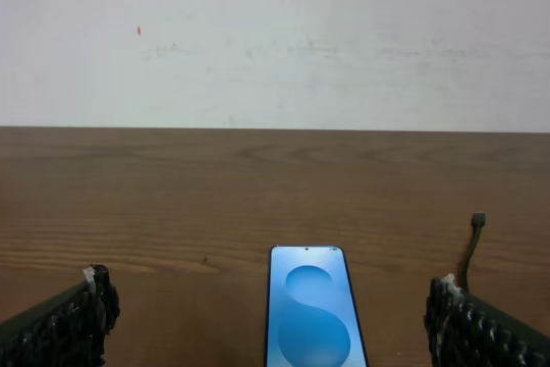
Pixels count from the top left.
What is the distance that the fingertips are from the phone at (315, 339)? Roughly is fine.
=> 18 cm
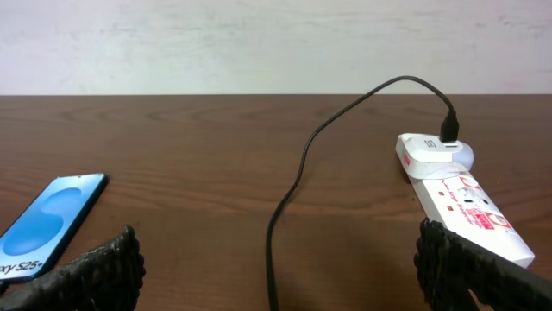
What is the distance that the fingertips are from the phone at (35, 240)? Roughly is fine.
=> 32 cm
